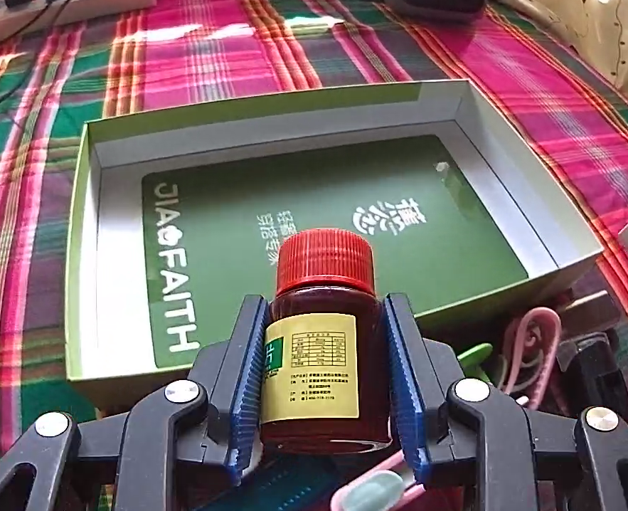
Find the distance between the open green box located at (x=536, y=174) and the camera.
223 millimeters
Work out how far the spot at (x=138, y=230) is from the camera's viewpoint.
212 millimeters
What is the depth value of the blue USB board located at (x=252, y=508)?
135 millimeters
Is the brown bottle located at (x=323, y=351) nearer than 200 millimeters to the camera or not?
yep
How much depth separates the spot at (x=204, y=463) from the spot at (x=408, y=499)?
66 millimeters
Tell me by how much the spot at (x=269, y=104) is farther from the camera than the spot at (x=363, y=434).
147 millimeters
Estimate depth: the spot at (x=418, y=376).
84 millimeters
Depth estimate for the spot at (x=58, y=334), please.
176 millimeters
